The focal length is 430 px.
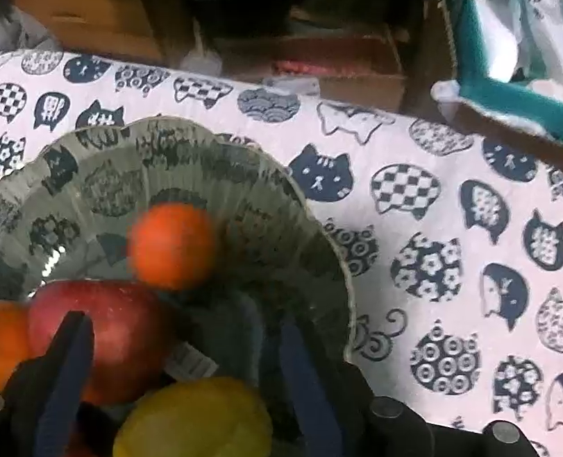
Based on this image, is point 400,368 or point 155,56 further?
point 155,56

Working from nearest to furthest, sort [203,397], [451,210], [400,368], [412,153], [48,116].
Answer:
[203,397], [400,368], [451,210], [412,153], [48,116]

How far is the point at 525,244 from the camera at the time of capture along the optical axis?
8.94 inches

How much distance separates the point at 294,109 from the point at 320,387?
0.204 metres

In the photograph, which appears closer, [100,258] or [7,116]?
[100,258]

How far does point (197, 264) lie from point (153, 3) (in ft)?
1.963

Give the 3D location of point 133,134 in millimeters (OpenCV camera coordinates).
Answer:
(-97, -63, 267)

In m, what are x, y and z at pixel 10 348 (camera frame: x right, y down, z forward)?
(-0.132, 0.062, 0.176)

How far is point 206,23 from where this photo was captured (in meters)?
0.693

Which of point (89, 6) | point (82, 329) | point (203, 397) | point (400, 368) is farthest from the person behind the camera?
point (89, 6)

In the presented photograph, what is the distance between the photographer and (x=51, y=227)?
260mm

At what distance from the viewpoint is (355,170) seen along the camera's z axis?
25.1 cm

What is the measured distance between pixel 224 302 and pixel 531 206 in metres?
0.194

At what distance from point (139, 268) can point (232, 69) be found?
53.9 centimetres

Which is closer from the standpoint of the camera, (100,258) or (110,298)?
(110,298)

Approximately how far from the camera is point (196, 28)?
29.50 inches

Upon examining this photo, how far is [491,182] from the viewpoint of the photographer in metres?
0.234

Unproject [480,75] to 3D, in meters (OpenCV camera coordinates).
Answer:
(0.173, -0.123, 0.317)

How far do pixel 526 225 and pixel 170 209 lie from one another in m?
0.206

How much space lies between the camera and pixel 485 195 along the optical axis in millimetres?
231

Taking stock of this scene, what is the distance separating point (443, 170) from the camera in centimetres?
23.7

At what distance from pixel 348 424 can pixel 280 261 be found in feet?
0.527

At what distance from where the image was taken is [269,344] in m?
0.219
